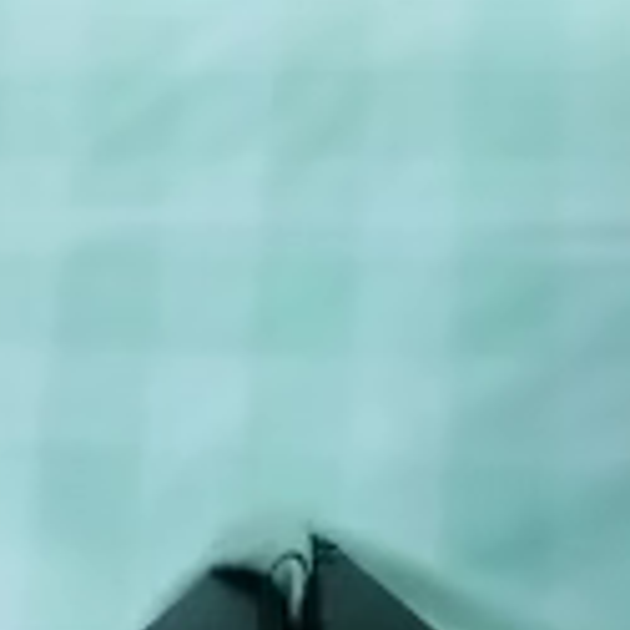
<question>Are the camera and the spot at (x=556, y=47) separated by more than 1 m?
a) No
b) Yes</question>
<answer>a</answer>
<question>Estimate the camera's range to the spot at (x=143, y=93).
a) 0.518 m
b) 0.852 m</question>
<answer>a</answer>
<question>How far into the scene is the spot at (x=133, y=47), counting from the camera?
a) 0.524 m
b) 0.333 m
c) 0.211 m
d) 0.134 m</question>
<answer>a</answer>
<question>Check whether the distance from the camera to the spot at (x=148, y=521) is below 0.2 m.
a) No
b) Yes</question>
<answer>a</answer>
